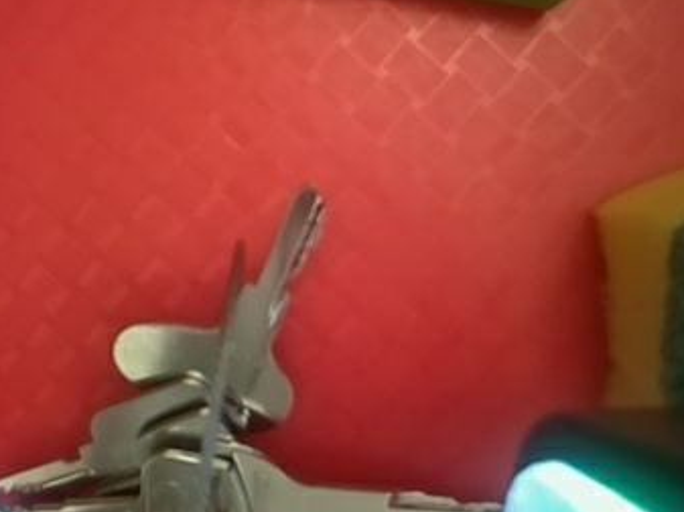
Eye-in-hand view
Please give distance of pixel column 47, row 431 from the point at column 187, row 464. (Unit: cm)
Around 3.4 centimetres, point to point.
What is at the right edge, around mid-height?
It looks like a yellow sponge with a dark green side.
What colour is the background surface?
The surface is red.
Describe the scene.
A cluster of shiny metal pieces, resembling a bunch of keys, lies at the lower left on a red surface with a woven pattern. A yellow sponge-like block with a dark green side is partly visible at the right edge. A blurry dark object with a glowing pale teal area fills the bottom right corner.
